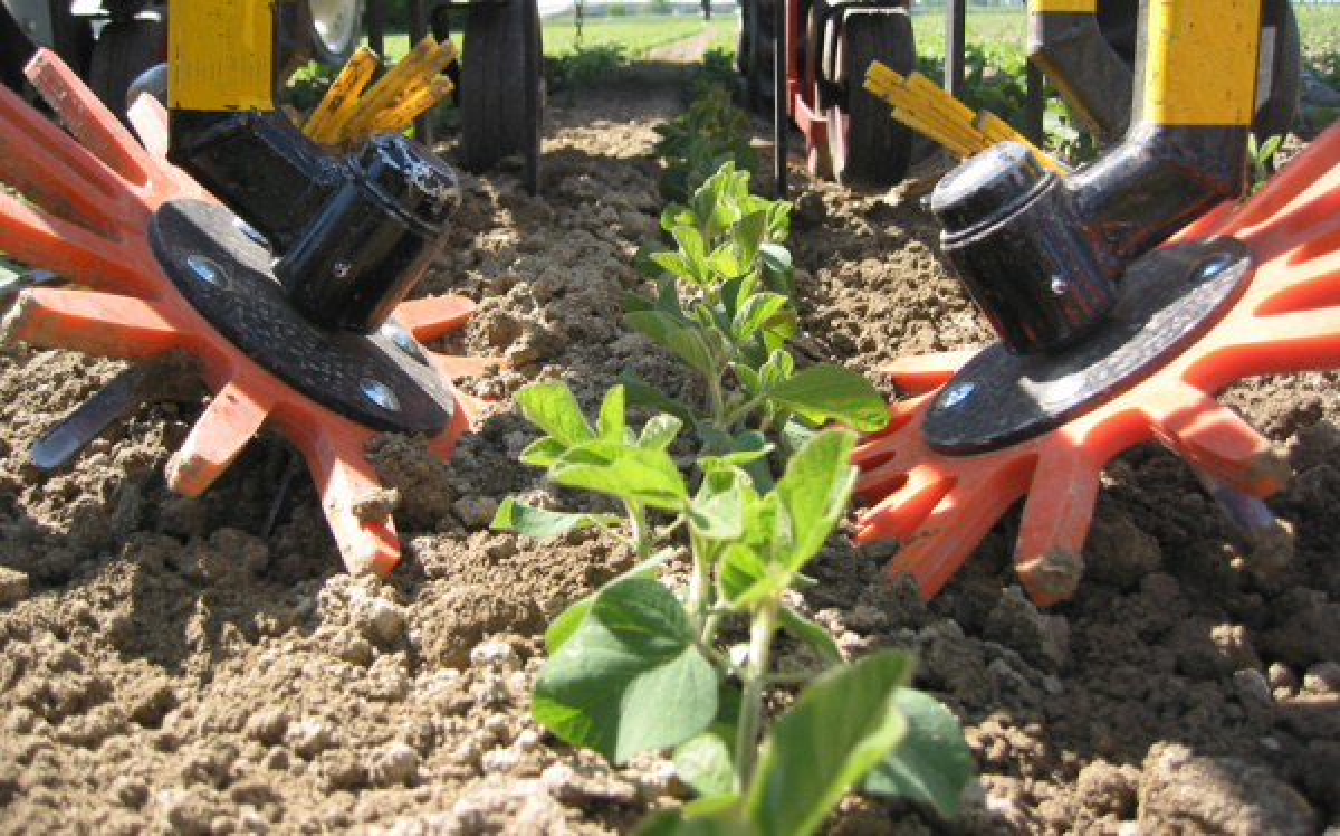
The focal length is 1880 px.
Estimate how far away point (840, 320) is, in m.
1.166
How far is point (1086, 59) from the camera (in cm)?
110.5
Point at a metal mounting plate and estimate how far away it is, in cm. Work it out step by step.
Location: (1097, 361)
Opposite edges: (930, 445), (1249, 258)
Apparent size = √((1249 - 930)² + (445 - 258)²) = 370 px
Real size ≈ 17.2 cm
Depth = focal length × real size / apparent size = 1880 × 17.2 / 370 = 87.4 cm
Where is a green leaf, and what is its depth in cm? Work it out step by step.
Location: (628, 676)
Opposite edges: (563, 738), (686, 618)
Apparent size = √((686 - 563)² + (738 - 618)²) = 172 px
Real size ≈ 6.0 cm
Depth = focal length × real size / apparent size = 1880 × 6.0 / 172 = 65.6 cm
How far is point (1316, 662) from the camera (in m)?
0.782
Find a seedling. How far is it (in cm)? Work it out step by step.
Location: (738, 323)
Opposite edges: (682, 204), (796, 445)
Apparent size = √((796 - 682)² + (445 - 204)²) = 267 px
Real size ≈ 13.2 cm
Depth = focal length × real size / apparent size = 1880 × 13.2 / 267 = 92.9 cm
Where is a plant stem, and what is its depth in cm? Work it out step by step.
Location: (753, 691)
Opposite edges: (740, 792), (767, 597)
Apparent size = √((767 - 740)² + (792 - 597)²) = 197 px
Real size ≈ 6.9 cm
Depth = focal length × real size / apparent size = 1880 × 6.9 / 197 = 65.8 cm
